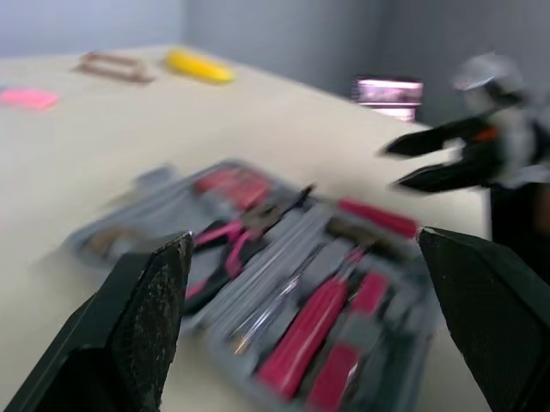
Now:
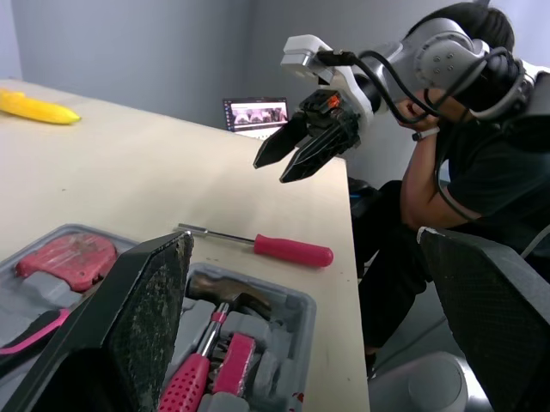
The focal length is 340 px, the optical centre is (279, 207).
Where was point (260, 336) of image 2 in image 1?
[393, 279]
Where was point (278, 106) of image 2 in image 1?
[413, 86]
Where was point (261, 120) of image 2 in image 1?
[393, 100]
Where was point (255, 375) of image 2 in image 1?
[386, 308]
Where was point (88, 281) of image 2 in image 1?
[246, 205]
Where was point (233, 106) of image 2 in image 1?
[365, 82]
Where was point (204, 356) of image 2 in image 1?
[342, 283]
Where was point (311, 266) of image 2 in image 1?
hidden
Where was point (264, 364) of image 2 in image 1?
[395, 302]
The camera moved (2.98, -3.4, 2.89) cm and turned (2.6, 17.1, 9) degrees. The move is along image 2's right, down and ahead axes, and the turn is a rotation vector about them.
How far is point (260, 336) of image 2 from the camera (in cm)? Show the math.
Same point in image 1: (393, 279)
Lens distortion: small
Corrected for the turn = (393, 279) rotated by (-2.6, -17.1, -9) degrees = (299, 281)
Disparity in y = 281 − 336 = -55 px
Pixels from centre = 281 − 207 = 74 px
Depth = (focal length × move down − pixels from centre × move ahead) / disparity = (340 × (-3.4) − 74 × 2.89) / (-55) = (-1156 − 213.86) / (-55) = -1369.86 / (-55) = 24.9 cm
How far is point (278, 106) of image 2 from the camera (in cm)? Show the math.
Same point in image 1: (413, 86)
Lens distortion: small
Corrected for the turn = (413, 86) rotated by (-2.6, -17.1, -9) degrees = (287, 99)
Disparity in x = 287 − 278 = 9 px, too small to triangulate
Depth ≈ 109.6 cm
